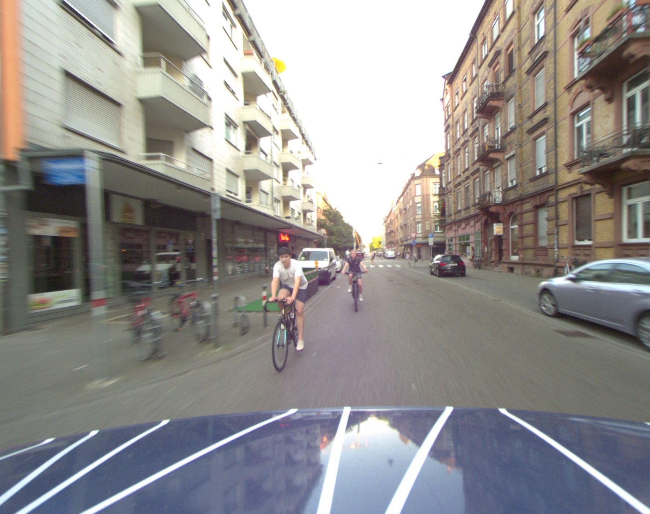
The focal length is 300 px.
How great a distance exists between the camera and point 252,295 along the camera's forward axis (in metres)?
12.9

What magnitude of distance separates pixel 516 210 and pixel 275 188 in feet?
53.8

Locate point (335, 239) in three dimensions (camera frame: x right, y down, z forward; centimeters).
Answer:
(256, -352, 6193)

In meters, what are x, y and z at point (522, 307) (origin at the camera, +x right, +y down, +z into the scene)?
(6.16, 1.58, 8.91)

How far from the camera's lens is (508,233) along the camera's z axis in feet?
60.6

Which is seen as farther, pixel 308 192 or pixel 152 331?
pixel 308 192

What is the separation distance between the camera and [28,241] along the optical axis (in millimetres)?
7075

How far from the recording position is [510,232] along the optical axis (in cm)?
1846

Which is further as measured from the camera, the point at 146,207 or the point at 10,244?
the point at 146,207

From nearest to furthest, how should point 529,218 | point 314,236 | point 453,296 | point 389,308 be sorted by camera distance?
1. point 389,308
2. point 453,296
3. point 529,218
4. point 314,236

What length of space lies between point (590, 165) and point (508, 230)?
8.55 m

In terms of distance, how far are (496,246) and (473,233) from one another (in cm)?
466

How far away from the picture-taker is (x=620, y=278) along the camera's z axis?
4.96 meters

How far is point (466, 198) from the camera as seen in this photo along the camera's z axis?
26688 mm

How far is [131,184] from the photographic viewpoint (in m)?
8.13

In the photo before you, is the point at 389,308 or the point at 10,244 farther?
the point at 389,308

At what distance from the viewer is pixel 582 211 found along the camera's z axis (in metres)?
12.1

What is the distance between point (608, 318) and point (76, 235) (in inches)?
462

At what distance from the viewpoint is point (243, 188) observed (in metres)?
17.3

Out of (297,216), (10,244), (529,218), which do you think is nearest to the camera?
(10,244)

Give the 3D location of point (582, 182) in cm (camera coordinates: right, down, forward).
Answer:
(1086, -312, 1187)

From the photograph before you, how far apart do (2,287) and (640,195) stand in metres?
18.3

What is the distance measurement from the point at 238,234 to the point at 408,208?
5195 cm
